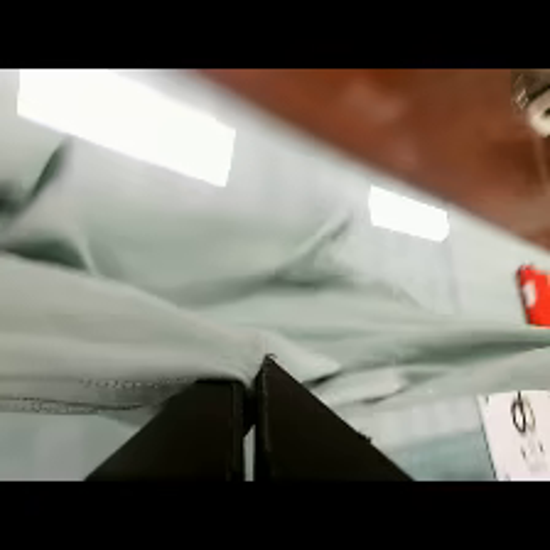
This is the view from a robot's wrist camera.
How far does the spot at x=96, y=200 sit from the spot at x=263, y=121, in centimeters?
28 centimeters or so.

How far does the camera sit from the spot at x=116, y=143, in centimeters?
Roughly 54 centimeters.

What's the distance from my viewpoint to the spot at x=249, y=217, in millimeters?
The spot at x=249, y=217 sits about 648 millimeters away.

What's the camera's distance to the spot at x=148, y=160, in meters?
Looks like 0.56 meters.

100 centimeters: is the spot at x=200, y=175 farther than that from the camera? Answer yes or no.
No

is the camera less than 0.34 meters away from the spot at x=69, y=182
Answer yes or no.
No

